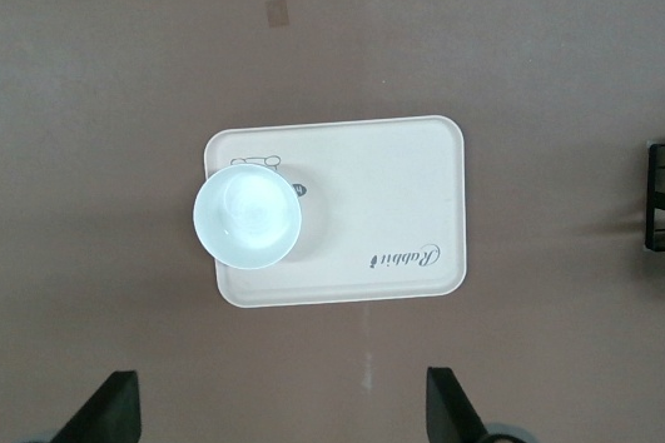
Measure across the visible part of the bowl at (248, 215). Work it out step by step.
True size: about 12.0 cm
Edge pixels: (193, 216), (301, 216)
Size in pixels = 301 - 193 = 108 px
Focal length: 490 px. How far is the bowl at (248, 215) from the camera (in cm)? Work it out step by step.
Depth = focal length * true size / size in pixels = 490 * 12.0 / 108 = 54.4 cm
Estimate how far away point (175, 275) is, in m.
0.603
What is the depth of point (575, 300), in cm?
60.4
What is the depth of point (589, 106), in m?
0.566
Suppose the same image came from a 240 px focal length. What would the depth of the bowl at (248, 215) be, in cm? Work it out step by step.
Depth = focal length * true size / size in pixels = 240 * 12.0 / 108 = 26.7 cm
